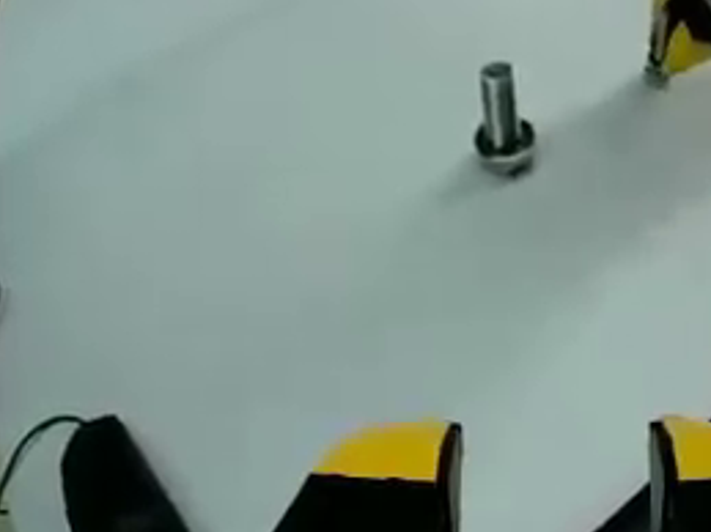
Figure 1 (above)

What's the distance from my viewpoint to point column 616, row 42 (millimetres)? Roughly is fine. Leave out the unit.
363
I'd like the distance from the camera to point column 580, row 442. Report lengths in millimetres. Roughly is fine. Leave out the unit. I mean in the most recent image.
242
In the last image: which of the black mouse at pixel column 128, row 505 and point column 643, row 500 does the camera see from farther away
black mouse at pixel column 128, row 505
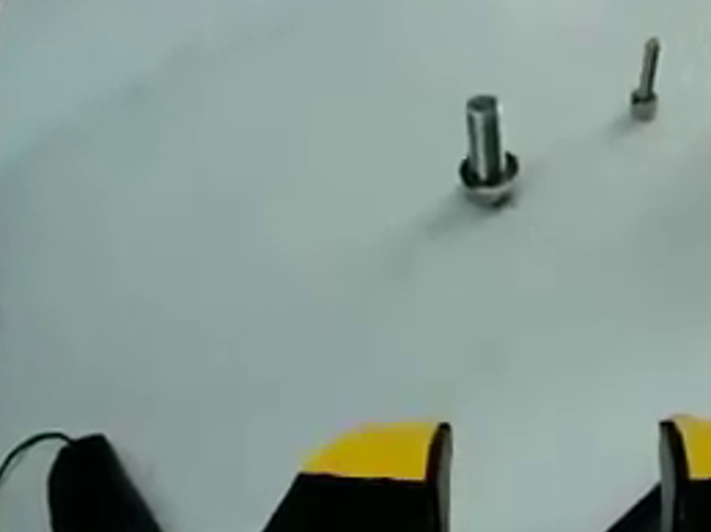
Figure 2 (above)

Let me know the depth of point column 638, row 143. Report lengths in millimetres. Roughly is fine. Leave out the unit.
335
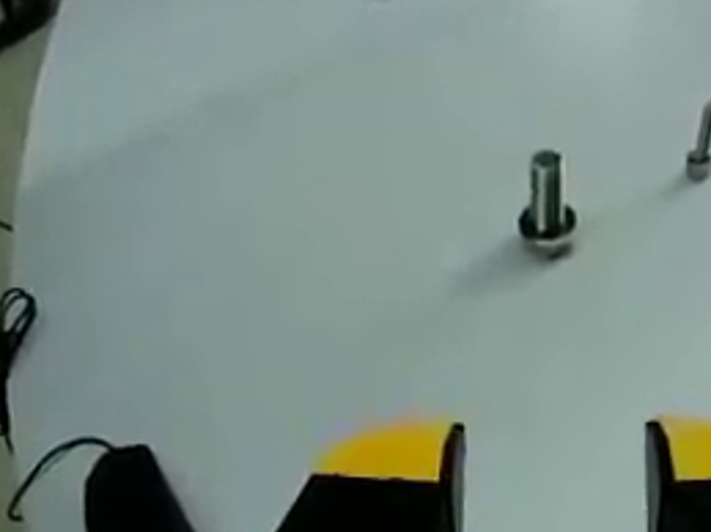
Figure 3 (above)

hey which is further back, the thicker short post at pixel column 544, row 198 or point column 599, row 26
point column 599, row 26
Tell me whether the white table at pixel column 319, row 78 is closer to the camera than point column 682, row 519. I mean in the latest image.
No.
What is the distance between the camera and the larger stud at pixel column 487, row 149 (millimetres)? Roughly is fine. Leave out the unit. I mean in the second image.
307
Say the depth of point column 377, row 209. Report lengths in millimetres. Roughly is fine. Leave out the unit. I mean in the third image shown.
402
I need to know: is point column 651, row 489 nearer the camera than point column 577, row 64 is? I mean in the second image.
Yes.
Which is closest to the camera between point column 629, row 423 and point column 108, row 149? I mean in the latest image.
point column 629, row 423
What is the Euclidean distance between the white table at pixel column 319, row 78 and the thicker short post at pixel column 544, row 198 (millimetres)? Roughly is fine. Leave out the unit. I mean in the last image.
291
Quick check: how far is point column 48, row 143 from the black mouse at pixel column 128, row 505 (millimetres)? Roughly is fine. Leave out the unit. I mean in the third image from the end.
347
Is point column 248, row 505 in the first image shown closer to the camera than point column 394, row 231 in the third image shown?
Yes.
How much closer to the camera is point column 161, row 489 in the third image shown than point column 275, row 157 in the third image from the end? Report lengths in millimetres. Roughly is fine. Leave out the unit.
86
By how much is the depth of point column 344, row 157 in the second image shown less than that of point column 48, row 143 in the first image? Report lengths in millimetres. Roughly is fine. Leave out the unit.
93
